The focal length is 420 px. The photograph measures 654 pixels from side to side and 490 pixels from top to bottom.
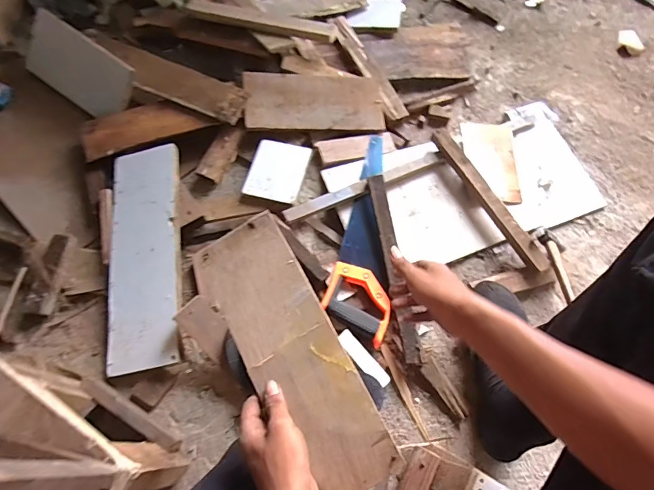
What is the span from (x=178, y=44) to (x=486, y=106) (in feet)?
2.480

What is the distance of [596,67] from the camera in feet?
3.445

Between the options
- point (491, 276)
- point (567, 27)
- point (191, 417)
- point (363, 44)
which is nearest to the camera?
point (191, 417)

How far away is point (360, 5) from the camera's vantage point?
3.478 feet

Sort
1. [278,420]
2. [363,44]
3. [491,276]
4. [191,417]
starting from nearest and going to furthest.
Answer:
[278,420] < [191,417] < [491,276] < [363,44]

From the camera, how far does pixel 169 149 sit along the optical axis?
32.00 inches

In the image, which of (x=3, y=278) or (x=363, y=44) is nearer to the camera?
(x=3, y=278)

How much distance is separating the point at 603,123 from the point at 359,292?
74.2 cm

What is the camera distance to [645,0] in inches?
46.24

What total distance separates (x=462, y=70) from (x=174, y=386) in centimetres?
93.7

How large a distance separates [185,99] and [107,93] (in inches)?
6.41

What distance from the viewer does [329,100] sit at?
89.6 centimetres

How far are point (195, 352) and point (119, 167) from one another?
0.390 m

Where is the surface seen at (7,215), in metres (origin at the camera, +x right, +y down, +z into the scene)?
(-0.614, -0.057, 0.849)

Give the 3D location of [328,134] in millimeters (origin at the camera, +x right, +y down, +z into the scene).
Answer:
(5, -232, 889)

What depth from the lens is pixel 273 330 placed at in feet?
1.638

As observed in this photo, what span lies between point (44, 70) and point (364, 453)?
1034 millimetres

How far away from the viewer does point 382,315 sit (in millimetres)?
744

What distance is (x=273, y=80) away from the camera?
88.6 centimetres

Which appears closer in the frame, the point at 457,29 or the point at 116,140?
the point at 116,140

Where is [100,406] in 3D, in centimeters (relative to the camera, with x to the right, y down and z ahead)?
(-33.5, 24.0, 64.5)

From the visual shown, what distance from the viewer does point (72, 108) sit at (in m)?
0.938
